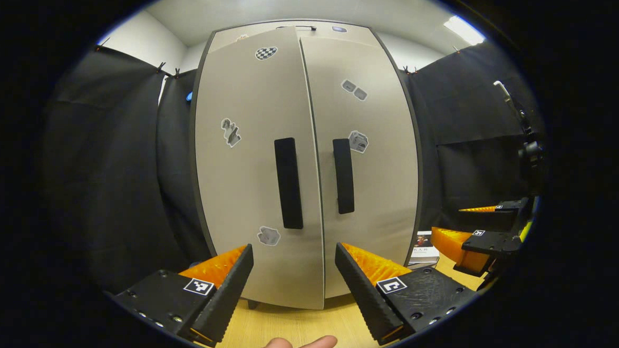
Relative to the camera, pixel x=365, y=85 sits at a depth of 27.6 centimeters.
Straight-line distance, pixel x=159, y=203 to pixel x=291, y=99: 82.5 centimeters.
Out of pixel x=159, y=203 and pixel x=379, y=99, closest to the camera is pixel x=379, y=99.
In camera coordinates, pixel x=292, y=126 has a depth of 25.8 centimeters.
The distance between the camera and pixel x=231, y=282 comes out to 7.6 centimeters.
In camera coordinates, pixel x=291, y=99 has a depth of 25.5 centimeters.
Pixel x=346, y=249 lies at roughly 13.1 centimeters from the camera.
As the crow flies, pixel x=231, y=282 to pixel x=379, y=99 is 37.1 centimeters.
